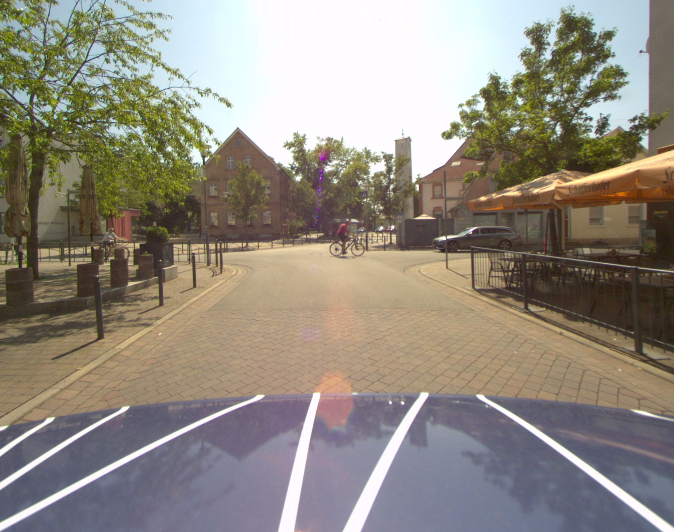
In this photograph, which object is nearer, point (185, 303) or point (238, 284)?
point (185, 303)

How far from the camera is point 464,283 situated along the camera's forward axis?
9.51 meters

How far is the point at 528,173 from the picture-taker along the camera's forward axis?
1049cm

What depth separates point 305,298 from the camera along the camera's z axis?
24.5ft

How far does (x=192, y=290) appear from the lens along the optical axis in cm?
832

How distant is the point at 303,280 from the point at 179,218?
182ft

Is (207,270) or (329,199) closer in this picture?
(207,270)

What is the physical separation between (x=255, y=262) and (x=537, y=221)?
19895mm

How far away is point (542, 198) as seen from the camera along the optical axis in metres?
6.36

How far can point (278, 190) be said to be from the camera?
140ft

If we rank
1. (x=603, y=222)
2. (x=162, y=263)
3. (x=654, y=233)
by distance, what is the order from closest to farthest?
(x=162, y=263), (x=654, y=233), (x=603, y=222)

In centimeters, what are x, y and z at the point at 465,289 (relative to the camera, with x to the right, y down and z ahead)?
(334, 57, 870)

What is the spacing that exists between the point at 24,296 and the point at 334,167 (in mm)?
47433

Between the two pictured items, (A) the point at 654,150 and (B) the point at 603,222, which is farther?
(B) the point at 603,222

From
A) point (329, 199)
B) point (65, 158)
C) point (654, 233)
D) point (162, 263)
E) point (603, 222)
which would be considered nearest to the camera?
point (65, 158)

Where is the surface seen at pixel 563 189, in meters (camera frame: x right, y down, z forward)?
(4.42, -1.51, 6.42)

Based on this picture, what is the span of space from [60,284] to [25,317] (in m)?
3.95

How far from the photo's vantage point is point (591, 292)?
7.92 m

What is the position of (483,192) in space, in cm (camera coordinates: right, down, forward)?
(1017, -522, 2257)

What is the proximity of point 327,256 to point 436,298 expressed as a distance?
998 cm

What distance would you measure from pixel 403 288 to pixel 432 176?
3579 centimetres

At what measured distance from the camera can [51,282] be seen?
8.65 metres

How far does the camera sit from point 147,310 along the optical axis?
6.34 meters
